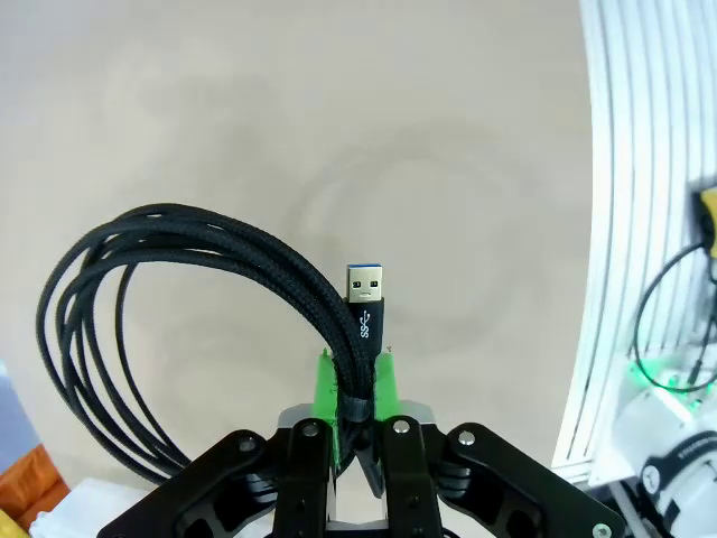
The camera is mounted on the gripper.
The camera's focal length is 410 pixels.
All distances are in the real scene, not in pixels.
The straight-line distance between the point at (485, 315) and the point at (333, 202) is 13.4 centimeters.
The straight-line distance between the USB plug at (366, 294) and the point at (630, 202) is 40.7 centimeters.
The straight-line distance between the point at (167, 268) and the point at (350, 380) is 21.1 centimeters.
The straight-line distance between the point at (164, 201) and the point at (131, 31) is 13.2 centimeters.
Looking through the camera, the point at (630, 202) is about 38.4 centimeters away.
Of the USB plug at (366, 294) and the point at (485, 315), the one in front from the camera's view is the USB plug at (366, 294).
